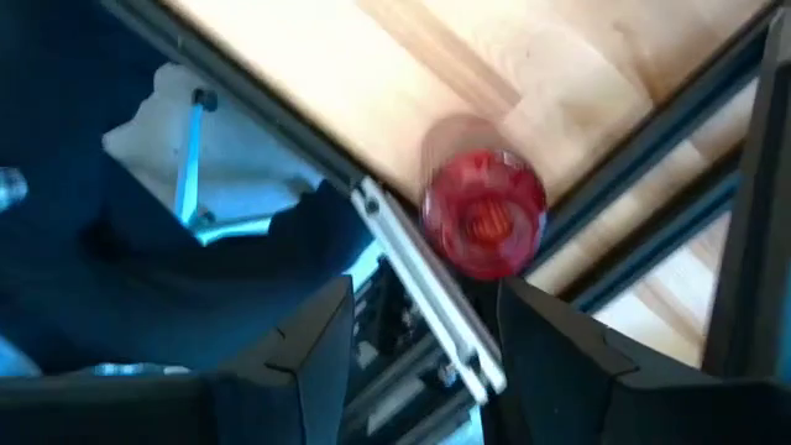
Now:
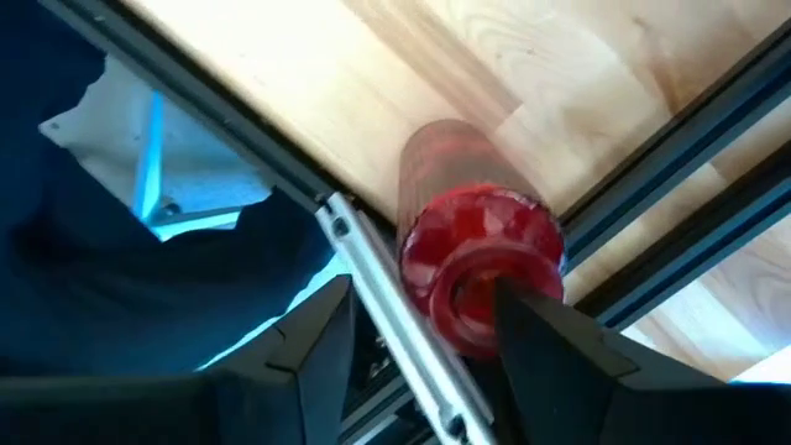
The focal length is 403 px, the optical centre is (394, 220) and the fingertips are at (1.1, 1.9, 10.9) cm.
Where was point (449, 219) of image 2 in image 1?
[457, 171]
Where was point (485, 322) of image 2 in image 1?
[484, 245]
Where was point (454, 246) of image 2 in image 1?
[460, 193]
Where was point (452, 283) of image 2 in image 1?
[462, 220]
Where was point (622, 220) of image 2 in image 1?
[612, 194]
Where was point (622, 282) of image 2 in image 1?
[618, 252]
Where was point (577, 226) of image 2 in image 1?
[575, 203]
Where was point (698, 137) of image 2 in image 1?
[678, 119]
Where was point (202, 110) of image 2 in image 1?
[257, 112]
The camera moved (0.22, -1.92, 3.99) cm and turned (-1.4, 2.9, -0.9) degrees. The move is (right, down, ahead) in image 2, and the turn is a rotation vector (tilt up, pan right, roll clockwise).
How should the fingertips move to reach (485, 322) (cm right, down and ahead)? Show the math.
Same point in image 1: (484, 245)
Lens distortion: small
With the camera's turn undone = (484, 245) rotated by (1.4, -2.9, 0.9) degrees = (462, 236)
Disparity in y = 236 − 322 = -86 px
Pixels from centre = 236 − 220 = 16 px
Depth = (focal length × move down − pixels from centre × move ahead) / disparity = (403 × (-1.92) − 16 × 3.99) / (-86) = (-773.76 − 63.84) / (-86) = -837.6 / (-86) = 9.7 cm
Right of the camera = (x − centre x) × depth / focal length = (485 − 394) × 9.7 / 403 = 2.2 cm
Down from the camera = (y − centre y) × depth / focal length = (322 − 220) × 9.7 / 403 = 2.5 cm
From the fingertips = (right, down, depth) − fingertips = (2.2, 2.5, 9.7) − (1.1, 1.9, 10.9) = (1.1, 0.6, -1.2) cm
Would the fingertips close on that exact spot? yes
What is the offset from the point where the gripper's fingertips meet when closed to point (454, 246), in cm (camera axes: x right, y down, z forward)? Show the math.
Same point in image 1: (460, 193)
Lens distortion: small
With the camera's turn undone = (460, 193) rotated by (1.4, -2.9, 0.9) degrees = (440, 184)
Disparity in y = 184 − 246 = -62 px
Pixels from centre = 184 − 220 = -36 px
Depth = (focal length × move down − pixels from centre × move ahead) / disparity = (403 × (-1.92) − (-36) × 3.99) / (-62) = (-773.76 − (-143.64)) / (-62) = -630.12 / (-62) = 10.2 cm
Right of the camera = (x − centre x) × depth / focal length = (454 − 394) × 10.2 / 403 = 1.5 cm
Down from the camera = (y − centre y) × depth / focal length = (246 − 220) × 10.2 / 403 = 0.7 cm
From the fingertips = (right, down, depth) − fingertips = (1.5, 0.7, 10.2) − (1.1, 1.9, 10.9) = (0.4, -1.2, -0.7) cm
Would the fingertips close on that exact spot? maybe
